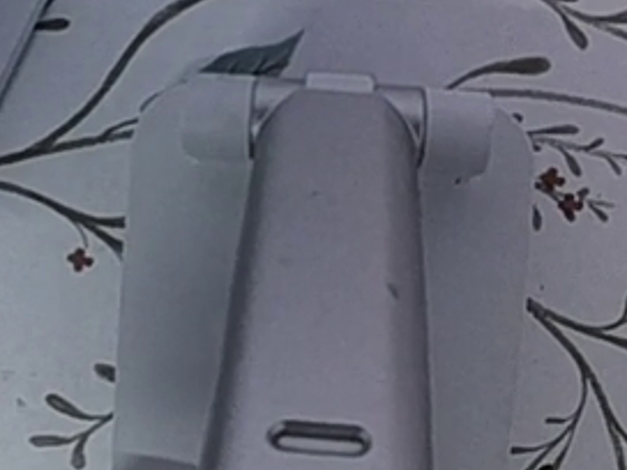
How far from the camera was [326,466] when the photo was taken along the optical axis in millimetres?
66

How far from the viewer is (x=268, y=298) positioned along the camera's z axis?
80mm

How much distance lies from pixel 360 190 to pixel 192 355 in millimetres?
51

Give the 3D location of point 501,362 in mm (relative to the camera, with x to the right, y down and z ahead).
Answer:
(31, 22, 129)

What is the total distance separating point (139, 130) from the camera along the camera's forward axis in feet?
0.410

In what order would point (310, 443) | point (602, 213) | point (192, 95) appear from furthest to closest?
point (602, 213) > point (192, 95) > point (310, 443)

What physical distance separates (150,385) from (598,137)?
8.8cm

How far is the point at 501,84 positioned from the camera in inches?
5.21

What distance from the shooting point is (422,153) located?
11.4 centimetres

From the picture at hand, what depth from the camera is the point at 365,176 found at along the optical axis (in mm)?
93

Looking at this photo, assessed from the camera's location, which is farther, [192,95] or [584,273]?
[584,273]

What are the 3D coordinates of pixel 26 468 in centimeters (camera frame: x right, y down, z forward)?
(-5.2, 4.4, 13.4)

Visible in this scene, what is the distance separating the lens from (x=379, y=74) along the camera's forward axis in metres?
0.133

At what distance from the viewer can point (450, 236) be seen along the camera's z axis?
0.418 ft

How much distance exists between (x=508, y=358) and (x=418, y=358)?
2.25 inches

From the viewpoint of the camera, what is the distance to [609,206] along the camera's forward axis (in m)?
0.132

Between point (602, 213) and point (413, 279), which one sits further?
point (602, 213)

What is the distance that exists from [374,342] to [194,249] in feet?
0.180

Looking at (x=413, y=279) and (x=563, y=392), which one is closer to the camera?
(x=413, y=279)

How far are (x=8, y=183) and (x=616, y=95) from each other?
11.0cm

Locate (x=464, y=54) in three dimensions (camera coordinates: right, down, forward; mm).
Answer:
(26, -31, 132)

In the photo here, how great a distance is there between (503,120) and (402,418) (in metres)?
0.072

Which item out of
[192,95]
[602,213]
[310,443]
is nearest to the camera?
[310,443]
